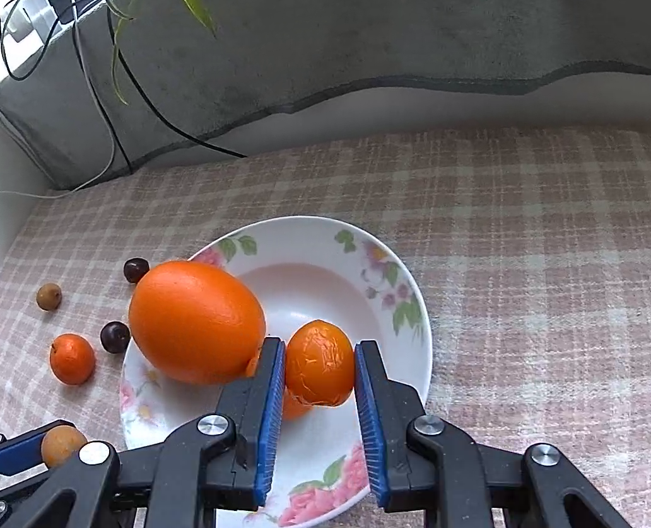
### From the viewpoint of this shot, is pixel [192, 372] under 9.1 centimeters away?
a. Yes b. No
b.

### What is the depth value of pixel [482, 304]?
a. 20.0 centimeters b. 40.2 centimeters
a.

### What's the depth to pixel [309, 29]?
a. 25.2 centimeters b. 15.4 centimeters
a.

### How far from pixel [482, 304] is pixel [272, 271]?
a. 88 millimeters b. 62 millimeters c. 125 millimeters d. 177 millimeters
c.

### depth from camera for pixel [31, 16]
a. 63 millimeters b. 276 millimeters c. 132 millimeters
b.

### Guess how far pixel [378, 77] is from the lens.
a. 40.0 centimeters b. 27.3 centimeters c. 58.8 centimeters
b.

